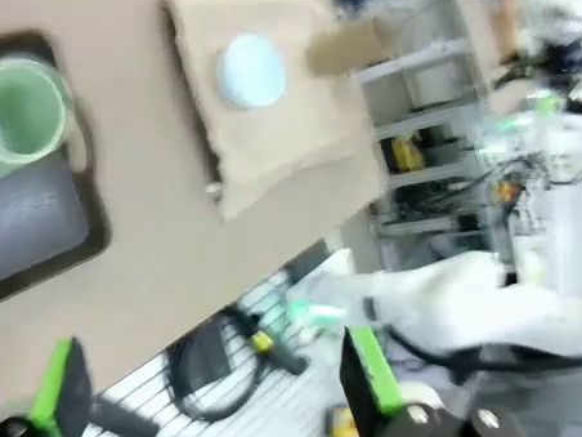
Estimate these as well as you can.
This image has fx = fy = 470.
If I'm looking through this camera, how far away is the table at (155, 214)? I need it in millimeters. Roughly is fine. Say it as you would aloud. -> six hundred fourteen millimetres
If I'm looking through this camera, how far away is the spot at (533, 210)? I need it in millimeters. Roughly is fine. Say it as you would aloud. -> two thousand three hundred thirty-four millimetres
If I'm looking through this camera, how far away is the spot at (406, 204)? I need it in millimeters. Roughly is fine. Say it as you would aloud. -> two thousand seven hundred thirteen millimetres
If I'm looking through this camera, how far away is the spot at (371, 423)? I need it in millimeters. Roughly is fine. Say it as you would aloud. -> one hundred eight millimetres
